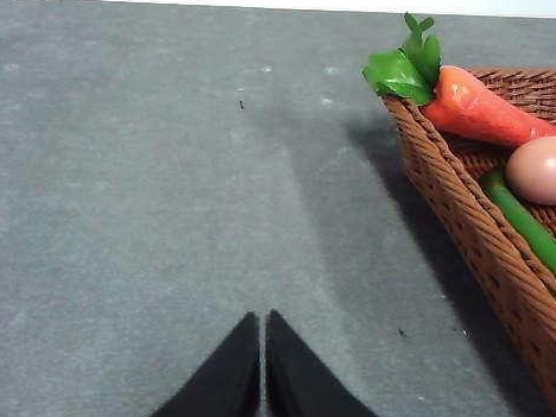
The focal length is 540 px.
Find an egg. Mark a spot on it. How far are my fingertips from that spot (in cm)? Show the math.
Where the fingertips would meet: at (267, 326), depth ≈ 12.3 cm
Egg: at (551, 171), depth ≈ 33.3 cm
Ahead = object depth − fingertip depth = 33.3 − 12.3 = 21.0 cm
Right of the fingertips ≈ 17.6 cm
Down from the fingertips ≈ -4.5 cm
Distance = √(ahead² + right² + down²) = √(21.0² + 17.6² + (-4.5)²) = 27.8 cm
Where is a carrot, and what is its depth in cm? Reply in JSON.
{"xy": [459, 103], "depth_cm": 36.4}
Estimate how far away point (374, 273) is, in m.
0.313
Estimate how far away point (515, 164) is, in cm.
34.7
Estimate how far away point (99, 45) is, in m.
0.576
